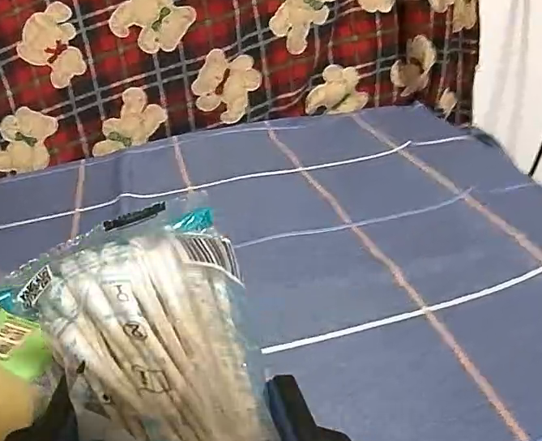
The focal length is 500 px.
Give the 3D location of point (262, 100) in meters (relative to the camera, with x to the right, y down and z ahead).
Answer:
(-0.006, -0.119, 0.485)

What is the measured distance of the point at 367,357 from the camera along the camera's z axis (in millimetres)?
217

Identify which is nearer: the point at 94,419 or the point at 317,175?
the point at 94,419

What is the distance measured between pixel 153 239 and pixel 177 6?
1.167ft

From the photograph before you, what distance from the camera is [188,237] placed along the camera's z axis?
0.421ft

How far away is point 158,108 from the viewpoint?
458mm

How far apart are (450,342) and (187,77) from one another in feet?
1.111

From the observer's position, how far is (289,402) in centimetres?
10.0

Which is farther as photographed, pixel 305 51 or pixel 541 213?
pixel 305 51

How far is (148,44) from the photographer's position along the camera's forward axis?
0.425 meters

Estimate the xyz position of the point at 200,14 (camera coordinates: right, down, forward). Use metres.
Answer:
(-0.058, -0.188, 0.424)

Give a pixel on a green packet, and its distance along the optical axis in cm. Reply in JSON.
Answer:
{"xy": [7, 342], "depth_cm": 19.0}

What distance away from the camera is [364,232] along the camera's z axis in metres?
0.309

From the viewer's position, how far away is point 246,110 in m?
0.486

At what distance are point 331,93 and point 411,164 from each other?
14.7cm

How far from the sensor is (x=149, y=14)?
0.411 meters

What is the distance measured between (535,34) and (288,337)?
1.802 ft

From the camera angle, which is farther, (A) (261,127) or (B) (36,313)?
(A) (261,127)
